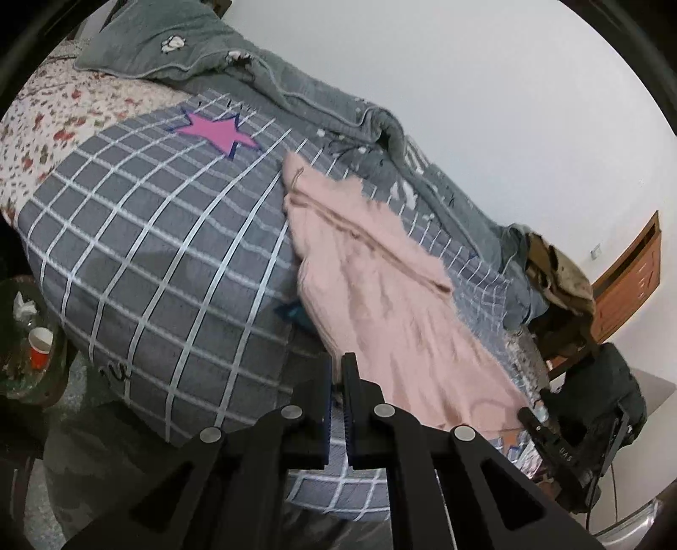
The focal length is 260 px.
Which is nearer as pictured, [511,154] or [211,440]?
[211,440]

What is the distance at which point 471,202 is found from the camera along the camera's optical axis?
92.3 centimetres

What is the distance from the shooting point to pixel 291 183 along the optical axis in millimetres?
352

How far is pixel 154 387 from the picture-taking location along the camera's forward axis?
0.508 ft

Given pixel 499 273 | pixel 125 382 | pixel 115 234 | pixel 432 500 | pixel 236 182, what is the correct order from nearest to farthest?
pixel 432 500 < pixel 125 382 < pixel 115 234 < pixel 236 182 < pixel 499 273

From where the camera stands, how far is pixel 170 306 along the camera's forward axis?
18.4 cm

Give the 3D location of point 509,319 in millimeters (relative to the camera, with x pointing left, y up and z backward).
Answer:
(-622, -87, -772)

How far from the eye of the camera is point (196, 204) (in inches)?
8.78

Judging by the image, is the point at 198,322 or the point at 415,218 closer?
the point at 198,322

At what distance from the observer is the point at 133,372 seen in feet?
0.486

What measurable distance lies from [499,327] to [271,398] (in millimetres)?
743

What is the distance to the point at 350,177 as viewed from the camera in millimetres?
535

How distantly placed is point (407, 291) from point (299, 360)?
8.26 inches

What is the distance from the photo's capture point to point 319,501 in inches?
7.17

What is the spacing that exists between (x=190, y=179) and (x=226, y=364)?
20.1 centimetres

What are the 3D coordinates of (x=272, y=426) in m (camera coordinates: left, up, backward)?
(0.019, -0.040, -0.070)

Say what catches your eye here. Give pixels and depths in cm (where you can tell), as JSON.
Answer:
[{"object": "pink ribbed knit sweater", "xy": [381, 291], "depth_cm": 31.6}, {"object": "grey checked bed cover", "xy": [160, 262], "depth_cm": 18.8}, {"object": "red cup", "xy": [40, 343]}]

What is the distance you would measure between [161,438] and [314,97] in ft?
2.316
